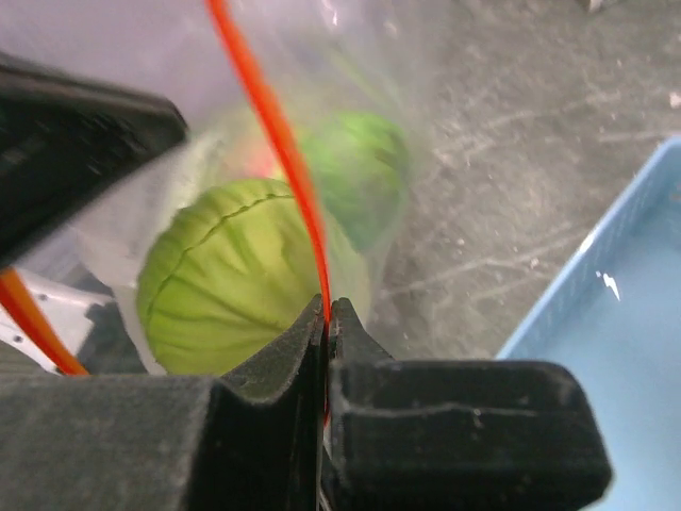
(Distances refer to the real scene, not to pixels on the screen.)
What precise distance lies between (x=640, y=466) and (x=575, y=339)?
93mm

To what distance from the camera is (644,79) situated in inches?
14.91

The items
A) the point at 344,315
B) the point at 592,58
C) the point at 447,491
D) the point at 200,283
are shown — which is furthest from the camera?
the point at 592,58

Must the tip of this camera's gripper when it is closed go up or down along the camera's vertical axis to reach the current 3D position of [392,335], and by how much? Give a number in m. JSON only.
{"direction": "down", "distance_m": 0.061}

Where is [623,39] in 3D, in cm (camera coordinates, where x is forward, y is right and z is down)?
(39.9, 26.5, -20.5)

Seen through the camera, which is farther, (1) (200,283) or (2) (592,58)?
(2) (592,58)

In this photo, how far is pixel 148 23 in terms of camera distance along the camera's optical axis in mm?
442

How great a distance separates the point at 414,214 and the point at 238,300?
0.973 ft

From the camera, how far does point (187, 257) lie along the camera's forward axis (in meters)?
0.15

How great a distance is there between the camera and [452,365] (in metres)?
0.04

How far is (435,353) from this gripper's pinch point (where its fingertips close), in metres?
0.24

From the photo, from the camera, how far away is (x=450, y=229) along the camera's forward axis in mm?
402

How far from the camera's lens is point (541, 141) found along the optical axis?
0.40 metres

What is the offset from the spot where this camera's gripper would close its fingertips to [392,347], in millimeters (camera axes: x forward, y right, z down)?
(236, 43, 71)

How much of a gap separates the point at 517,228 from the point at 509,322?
0.09 m

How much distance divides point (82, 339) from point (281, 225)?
9.85 inches

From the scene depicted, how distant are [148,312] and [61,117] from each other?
0.239 ft

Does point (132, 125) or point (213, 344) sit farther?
point (213, 344)

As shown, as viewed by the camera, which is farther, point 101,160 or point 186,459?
point 101,160

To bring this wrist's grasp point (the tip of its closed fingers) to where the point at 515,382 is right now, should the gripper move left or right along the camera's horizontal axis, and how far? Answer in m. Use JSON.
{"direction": "right", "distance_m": 0.017}

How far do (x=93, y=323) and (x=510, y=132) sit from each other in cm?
40.7

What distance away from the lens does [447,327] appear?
1.221 ft

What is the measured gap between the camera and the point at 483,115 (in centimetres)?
42.9

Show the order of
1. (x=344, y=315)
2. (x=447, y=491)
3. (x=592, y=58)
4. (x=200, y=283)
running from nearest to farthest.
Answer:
(x=447, y=491), (x=344, y=315), (x=200, y=283), (x=592, y=58)

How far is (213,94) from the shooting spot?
532mm

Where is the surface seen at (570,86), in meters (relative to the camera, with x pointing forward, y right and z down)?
(0.403, 0.216, -0.161)

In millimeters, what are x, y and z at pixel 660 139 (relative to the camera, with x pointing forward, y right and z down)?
(356, 269, -97)
